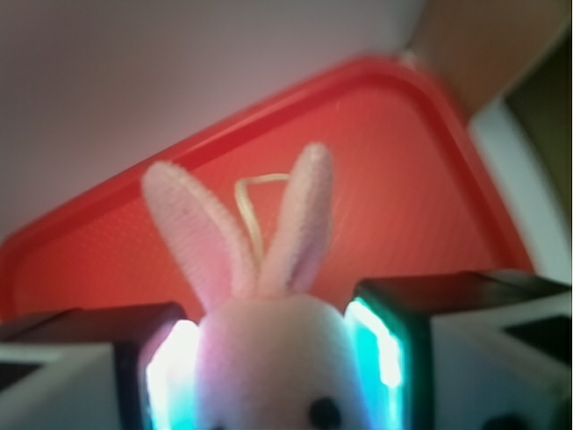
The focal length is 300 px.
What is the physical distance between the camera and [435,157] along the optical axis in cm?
21.4

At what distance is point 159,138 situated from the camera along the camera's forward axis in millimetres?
232

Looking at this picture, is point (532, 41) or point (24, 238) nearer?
point (532, 41)

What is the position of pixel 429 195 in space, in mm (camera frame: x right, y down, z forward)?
(115, -17, 212)

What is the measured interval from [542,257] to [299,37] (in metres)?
0.238

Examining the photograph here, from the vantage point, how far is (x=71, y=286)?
0.804ft

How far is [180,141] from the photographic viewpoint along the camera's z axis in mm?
242

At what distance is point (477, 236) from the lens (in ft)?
0.669

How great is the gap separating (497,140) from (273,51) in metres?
0.183

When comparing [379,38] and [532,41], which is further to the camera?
[379,38]

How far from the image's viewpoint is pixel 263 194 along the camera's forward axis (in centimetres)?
23.0

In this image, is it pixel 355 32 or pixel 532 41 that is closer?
pixel 532 41

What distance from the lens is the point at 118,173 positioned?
24.9cm

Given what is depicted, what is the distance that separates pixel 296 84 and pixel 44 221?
9.79 inches

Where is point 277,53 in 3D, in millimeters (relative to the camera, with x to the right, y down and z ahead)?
(3, -114, 199)

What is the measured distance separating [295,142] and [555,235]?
21.1 centimetres

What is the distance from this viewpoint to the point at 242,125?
23.2 centimetres
